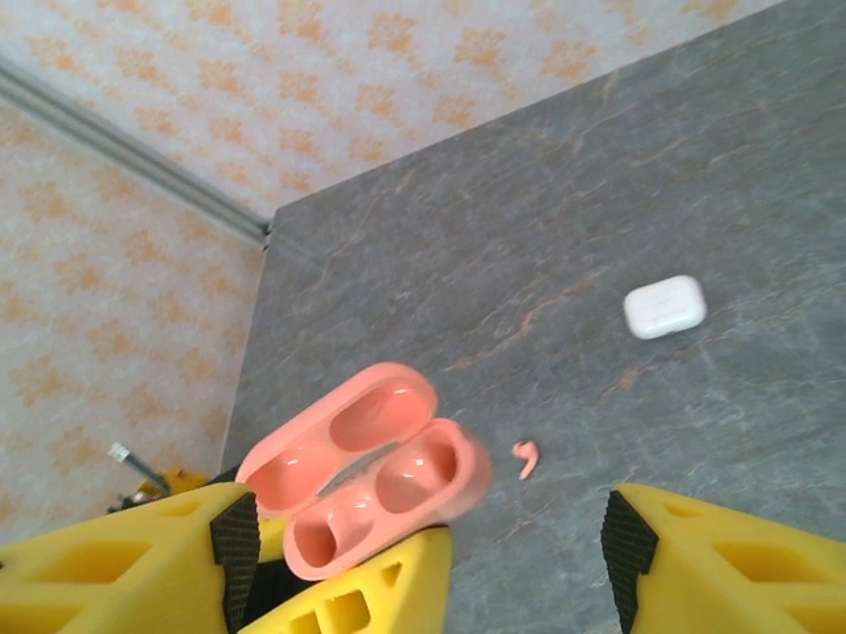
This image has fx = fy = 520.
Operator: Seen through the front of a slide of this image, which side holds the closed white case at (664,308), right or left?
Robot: right
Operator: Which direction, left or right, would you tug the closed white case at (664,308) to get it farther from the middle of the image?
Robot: right
